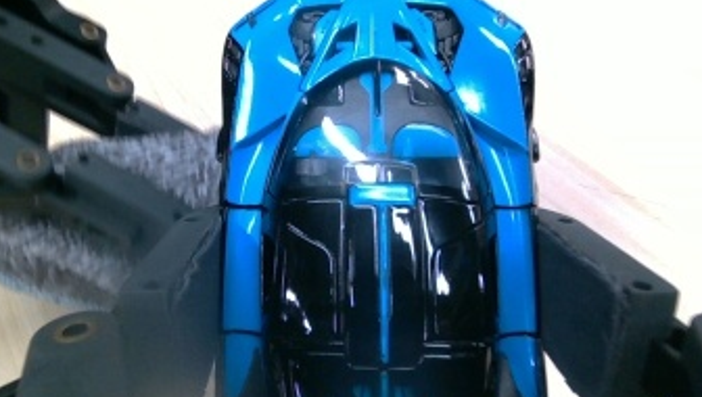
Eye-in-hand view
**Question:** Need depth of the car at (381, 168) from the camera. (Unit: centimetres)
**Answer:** Seen from the camera, the car at (381, 168) lies at a depth of 8 centimetres.

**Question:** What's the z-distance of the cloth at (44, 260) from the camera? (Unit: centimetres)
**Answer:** From the viewpoint of this photo, the cloth at (44, 260) is 12 centimetres away.

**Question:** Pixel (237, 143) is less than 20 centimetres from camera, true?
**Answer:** Yes

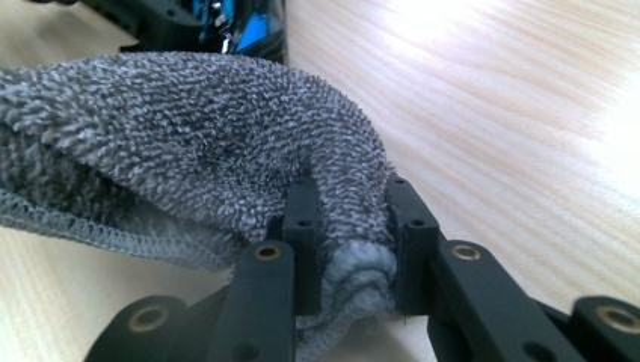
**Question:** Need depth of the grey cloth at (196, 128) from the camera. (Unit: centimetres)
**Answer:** Seen from the camera, the grey cloth at (196, 128) lies at a depth of 8 centimetres.

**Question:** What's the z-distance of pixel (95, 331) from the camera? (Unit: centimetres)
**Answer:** From the viewpoint of this photo, pixel (95, 331) is 11 centimetres away.

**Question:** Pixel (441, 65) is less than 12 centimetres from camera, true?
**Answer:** No

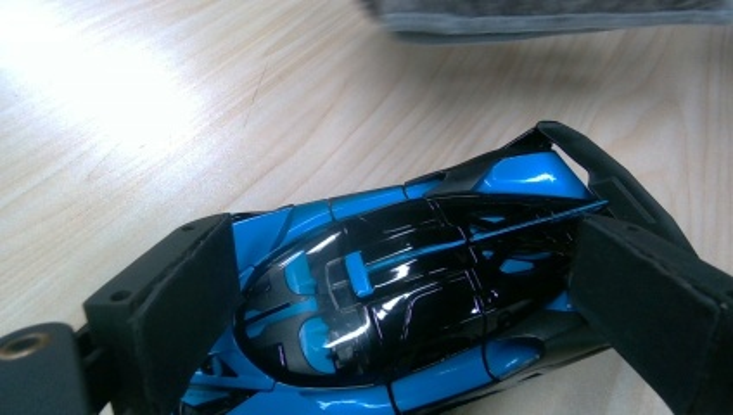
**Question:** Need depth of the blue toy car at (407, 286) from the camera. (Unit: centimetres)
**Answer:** Seen from the camera, the blue toy car at (407, 286) lies at a depth of 9 centimetres.

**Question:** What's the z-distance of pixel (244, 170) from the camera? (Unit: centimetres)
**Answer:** From the viewpoint of this photo, pixel (244, 170) is 15 centimetres away.

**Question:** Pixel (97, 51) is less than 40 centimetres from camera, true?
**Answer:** Yes

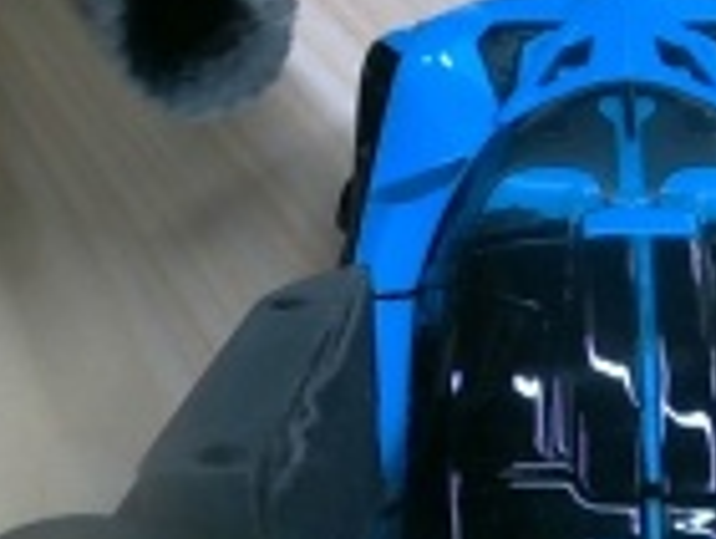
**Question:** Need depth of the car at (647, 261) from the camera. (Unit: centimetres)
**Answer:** Seen from the camera, the car at (647, 261) lies at a depth of 9 centimetres.

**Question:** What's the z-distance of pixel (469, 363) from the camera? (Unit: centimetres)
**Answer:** From the viewpoint of this photo, pixel (469, 363) is 9 centimetres away.

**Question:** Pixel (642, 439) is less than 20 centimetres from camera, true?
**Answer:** Yes

